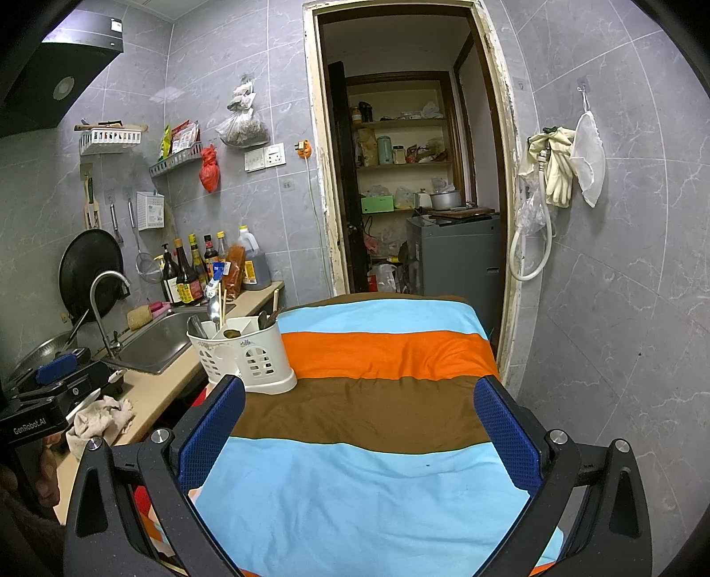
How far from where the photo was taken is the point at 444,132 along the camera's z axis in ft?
6.170

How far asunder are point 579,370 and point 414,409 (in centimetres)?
69.6

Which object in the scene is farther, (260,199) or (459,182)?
(459,182)

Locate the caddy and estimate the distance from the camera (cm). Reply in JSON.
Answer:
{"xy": [246, 355], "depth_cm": 42.1}

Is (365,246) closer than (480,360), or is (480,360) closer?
(480,360)

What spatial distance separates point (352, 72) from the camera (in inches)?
64.78

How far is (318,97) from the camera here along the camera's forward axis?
2.632ft

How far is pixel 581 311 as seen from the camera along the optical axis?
2.139ft

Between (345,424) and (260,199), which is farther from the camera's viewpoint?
(260,199)

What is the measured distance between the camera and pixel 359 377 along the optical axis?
0.473m

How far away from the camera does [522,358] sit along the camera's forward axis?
1.083 meters

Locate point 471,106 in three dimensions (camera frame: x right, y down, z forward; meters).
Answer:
(0.799, -1.357, 1.439)

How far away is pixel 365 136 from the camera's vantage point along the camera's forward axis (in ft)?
6.345

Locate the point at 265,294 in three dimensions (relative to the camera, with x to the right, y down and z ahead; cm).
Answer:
(-33.3, -1.7, 95.7)

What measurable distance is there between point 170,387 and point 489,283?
4.821ft

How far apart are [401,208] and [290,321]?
168.2 cm

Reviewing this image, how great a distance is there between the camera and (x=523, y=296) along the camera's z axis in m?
0.972

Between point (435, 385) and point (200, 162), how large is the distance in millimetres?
1196

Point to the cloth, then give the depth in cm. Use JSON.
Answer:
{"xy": [377, 400], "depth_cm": 40.6}
